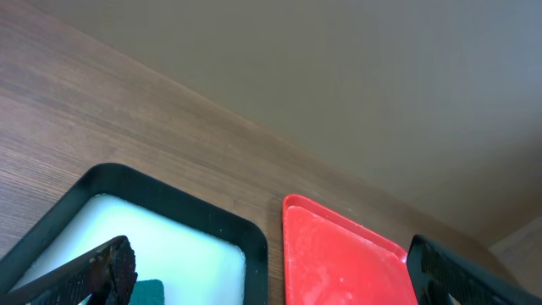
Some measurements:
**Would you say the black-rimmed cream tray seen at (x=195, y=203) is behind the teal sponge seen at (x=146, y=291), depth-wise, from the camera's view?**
Yep.

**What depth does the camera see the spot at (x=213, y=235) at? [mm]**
304 mm.

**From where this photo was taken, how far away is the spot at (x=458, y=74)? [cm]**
59.8 cm.

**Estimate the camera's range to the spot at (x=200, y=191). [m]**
0.358 m.

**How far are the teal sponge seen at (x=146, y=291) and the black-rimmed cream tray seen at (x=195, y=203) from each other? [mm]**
98 mm.

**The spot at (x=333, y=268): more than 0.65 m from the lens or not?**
Nope.

